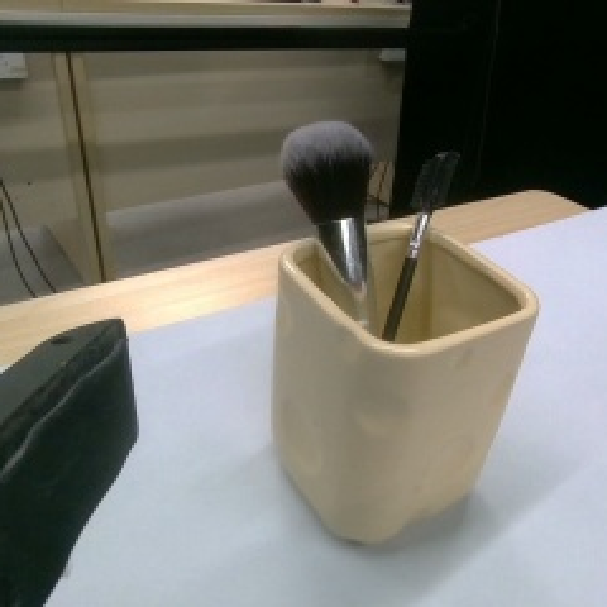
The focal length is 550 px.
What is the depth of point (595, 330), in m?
0.39
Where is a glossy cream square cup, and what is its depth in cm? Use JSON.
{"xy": [388, 410], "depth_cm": 18.2}
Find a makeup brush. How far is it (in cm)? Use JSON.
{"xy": [324, 145], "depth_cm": 19.7}
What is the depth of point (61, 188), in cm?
130.4
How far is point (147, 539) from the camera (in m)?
0.23
